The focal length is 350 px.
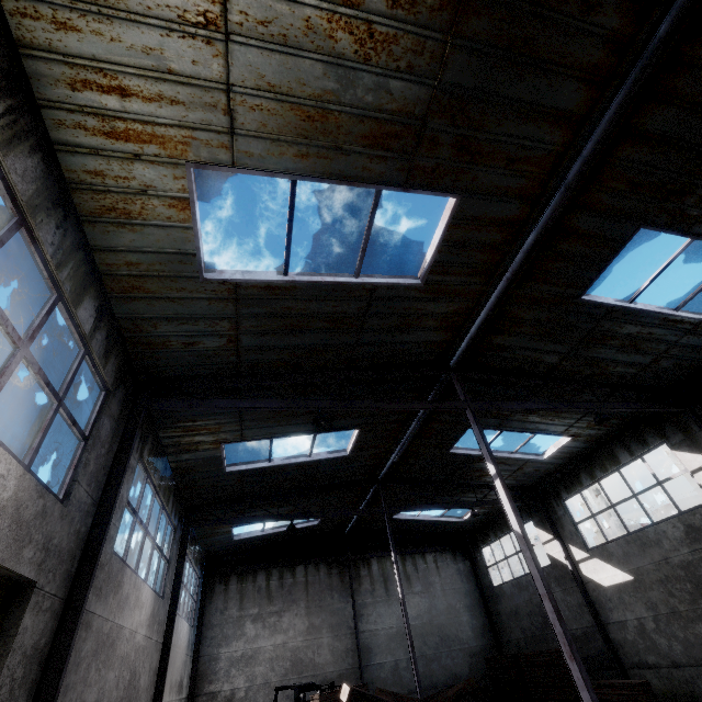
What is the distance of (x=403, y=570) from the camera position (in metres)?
21.0

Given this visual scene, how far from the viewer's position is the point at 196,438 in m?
10.1

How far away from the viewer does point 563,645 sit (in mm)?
6148

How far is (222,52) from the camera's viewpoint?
4125 millimetres

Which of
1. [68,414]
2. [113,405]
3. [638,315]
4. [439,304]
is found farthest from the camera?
[638,315]

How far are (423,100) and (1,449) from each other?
6754 mm

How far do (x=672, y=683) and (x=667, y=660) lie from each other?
617 millimetres

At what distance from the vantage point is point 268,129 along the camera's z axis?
4820 millimetres

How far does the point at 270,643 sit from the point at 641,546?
17.1m

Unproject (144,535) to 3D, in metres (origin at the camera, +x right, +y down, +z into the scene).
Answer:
(-5.25, 4.69, 8.91)

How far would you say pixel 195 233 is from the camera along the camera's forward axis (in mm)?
5609

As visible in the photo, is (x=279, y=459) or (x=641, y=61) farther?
(x=279, y=459)

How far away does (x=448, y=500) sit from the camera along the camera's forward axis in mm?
18328

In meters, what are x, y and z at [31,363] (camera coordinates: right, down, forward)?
(-3.89, 0.15, 4.27)

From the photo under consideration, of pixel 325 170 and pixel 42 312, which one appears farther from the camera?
pixel 325 170

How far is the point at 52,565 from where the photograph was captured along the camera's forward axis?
4.77m

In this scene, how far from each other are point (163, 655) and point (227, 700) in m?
8.45

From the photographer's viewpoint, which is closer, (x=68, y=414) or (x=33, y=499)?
(x=33, y=499)

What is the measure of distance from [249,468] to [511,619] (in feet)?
55.9

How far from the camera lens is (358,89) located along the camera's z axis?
4715 mm

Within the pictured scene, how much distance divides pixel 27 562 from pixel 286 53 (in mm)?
6938

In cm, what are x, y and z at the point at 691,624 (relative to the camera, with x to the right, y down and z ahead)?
(1067, 858, 1100)

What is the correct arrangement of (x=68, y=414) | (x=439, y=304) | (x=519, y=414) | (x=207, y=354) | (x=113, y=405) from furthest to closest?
(x=519, y=414), (x=439, y=304), (x=207, y=354), (x=113, y=405), (x=68, y=414)
